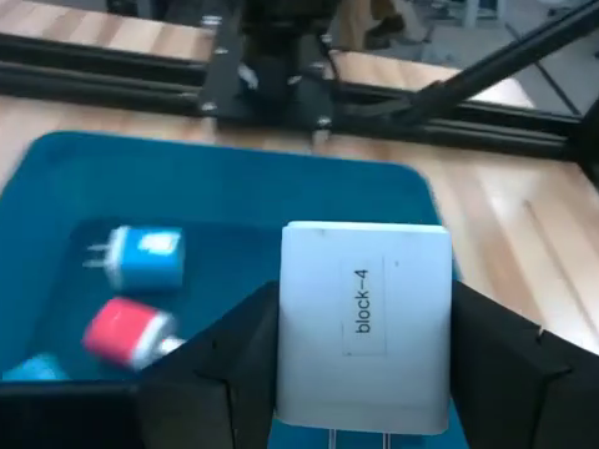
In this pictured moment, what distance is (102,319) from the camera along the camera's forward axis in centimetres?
22.7

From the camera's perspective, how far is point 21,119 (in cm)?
38.3

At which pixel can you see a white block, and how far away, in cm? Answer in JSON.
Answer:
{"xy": [362, 267], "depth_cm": 9.1}

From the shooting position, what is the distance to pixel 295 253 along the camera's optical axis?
0.094m

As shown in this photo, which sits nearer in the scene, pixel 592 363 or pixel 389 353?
pixel 592 363

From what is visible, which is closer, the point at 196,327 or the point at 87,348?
the point at 87,348

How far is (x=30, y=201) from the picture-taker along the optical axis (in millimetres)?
250

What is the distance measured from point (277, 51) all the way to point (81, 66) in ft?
0.695

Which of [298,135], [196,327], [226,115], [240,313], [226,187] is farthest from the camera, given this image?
[298,135]

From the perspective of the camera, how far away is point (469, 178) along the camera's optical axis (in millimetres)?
421

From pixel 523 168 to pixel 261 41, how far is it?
12.66 inches

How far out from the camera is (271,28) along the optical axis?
0.341 metres

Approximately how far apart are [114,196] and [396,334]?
26.4cm

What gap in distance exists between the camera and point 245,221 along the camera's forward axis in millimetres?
320

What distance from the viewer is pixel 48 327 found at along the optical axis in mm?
251

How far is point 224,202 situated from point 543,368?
0.881 feet

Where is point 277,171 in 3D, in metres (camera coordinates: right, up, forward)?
(-0.015, 0.038, 0.292)

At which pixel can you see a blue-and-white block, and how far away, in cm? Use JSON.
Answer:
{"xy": [144, 255], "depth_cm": 25.4}

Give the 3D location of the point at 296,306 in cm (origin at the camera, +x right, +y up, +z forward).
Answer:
(-0.1, -1.8, 9.1)
